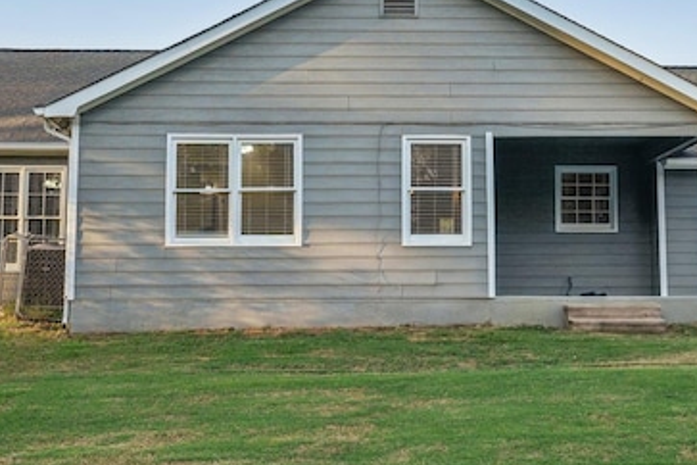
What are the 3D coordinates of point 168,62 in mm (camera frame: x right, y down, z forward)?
(-2360, -2233, 12363)

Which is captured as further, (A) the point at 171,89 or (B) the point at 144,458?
(A) the point at 171,89

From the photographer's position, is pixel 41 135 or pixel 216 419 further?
pixel 41 135

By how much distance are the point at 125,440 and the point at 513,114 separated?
299 inches

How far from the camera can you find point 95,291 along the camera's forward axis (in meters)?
12.5

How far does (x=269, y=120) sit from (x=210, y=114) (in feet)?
2.60

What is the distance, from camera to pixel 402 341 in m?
11.2

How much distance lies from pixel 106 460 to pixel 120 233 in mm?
6606

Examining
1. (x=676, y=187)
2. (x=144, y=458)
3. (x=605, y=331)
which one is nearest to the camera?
(x=144, y=458)

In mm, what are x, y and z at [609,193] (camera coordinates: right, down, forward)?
(4312, -645, 15225)

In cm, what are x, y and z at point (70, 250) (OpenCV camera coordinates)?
(-360, 22, 1249)

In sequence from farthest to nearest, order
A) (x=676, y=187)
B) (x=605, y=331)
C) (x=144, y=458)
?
(x=676, y=187)
(x=605, y=331)
(x=144, y=458)

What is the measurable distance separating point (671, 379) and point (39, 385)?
5706 millimetres

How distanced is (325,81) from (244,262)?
264 centimetres

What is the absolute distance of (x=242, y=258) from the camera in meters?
12.6

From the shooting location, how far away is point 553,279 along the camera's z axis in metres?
15.1

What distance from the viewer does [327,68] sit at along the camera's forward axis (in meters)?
12.6

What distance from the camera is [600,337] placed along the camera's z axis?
11441mm

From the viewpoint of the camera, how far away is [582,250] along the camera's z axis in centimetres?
1518

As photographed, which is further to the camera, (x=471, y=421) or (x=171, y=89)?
(x=171, y=89)

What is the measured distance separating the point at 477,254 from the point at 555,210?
3.17 meters

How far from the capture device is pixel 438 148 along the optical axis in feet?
41.4

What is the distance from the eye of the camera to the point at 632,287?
596 inches
